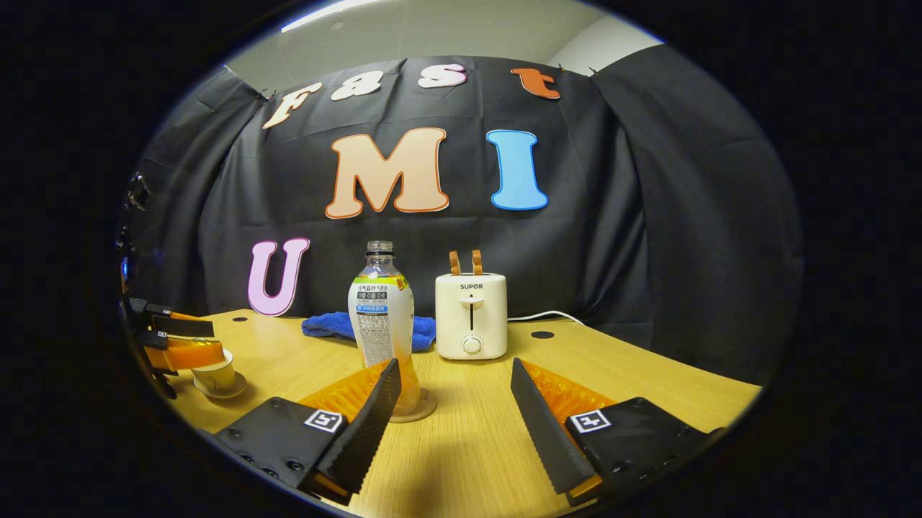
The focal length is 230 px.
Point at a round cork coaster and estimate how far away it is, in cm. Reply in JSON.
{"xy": [427, 403], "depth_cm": 24.6}
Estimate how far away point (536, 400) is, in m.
0.090
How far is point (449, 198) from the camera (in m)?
0.662
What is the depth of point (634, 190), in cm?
63.3
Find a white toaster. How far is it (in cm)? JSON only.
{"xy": [469, 293], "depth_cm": 39.3}
